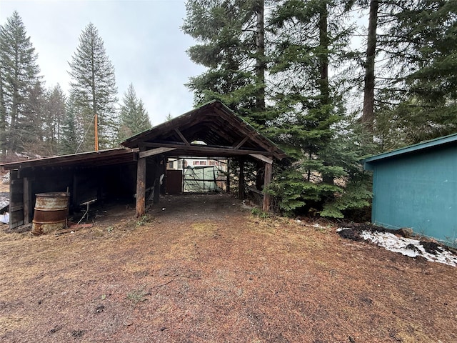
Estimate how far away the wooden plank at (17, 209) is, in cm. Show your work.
Opposite edges: (9, 208), (23, 208)
Actual size ≈ 35.7 cm
Size in the image = 23 - 9 = 14 px
Focal length ≈ 190 px
Depth = focal length × actual size / size in the image = 190 × 35.7 / 14 = 484.5 cm
